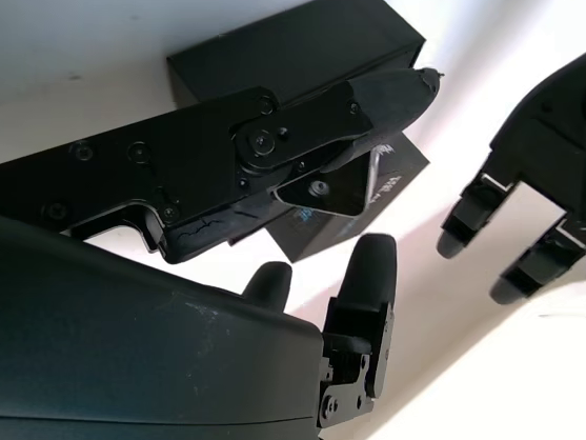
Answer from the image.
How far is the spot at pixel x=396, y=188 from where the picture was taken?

Its depth is about 28.8cm.

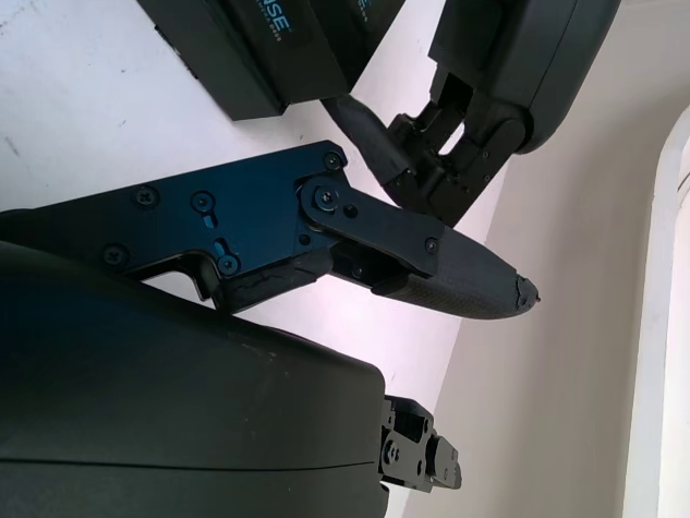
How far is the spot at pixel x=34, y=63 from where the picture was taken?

Its depth is about 16.0cm.

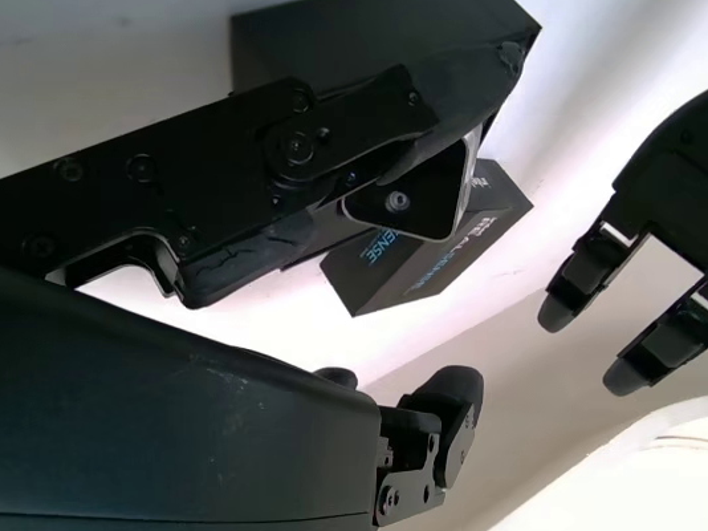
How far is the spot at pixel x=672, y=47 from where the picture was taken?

Its depth is about 30.4cm.

